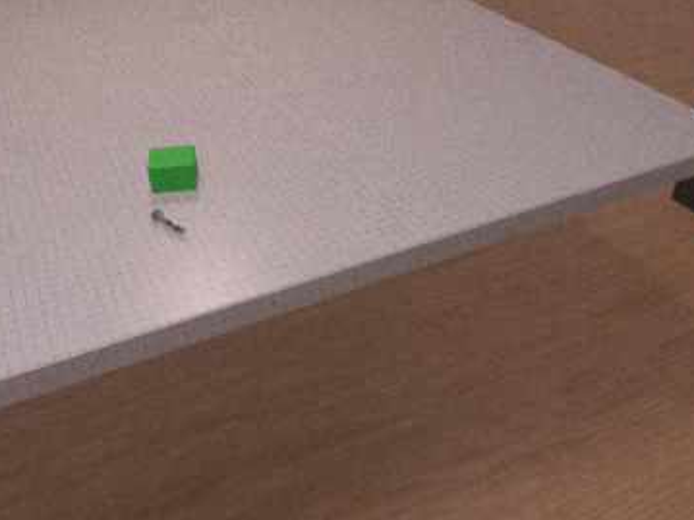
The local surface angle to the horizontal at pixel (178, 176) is 89°.
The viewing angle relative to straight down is 52°.
